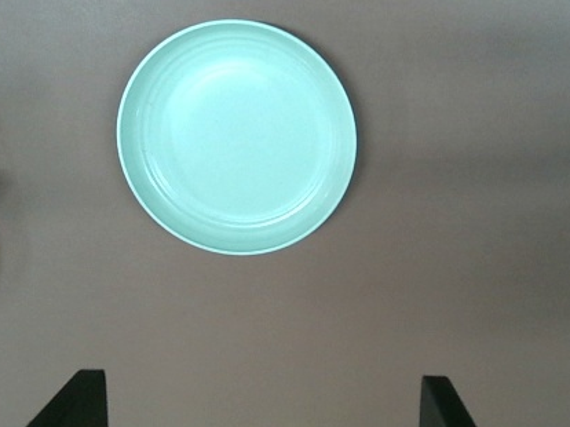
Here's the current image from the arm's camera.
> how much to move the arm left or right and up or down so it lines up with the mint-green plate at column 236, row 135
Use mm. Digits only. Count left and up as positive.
[43, 94]
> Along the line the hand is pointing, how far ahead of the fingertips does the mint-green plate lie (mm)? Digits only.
307
